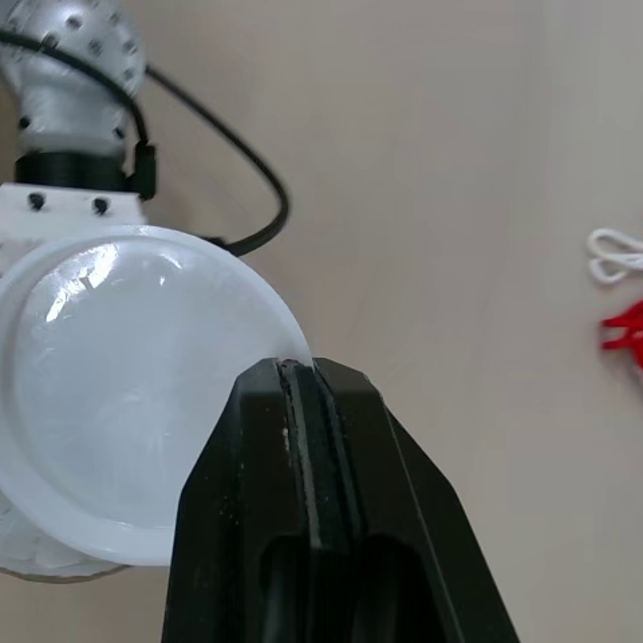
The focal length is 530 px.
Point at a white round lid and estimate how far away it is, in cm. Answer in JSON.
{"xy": [111, 344], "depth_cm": 11.0}
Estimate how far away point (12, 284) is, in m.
0.103
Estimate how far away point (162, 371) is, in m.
0.111
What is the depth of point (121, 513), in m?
0.109
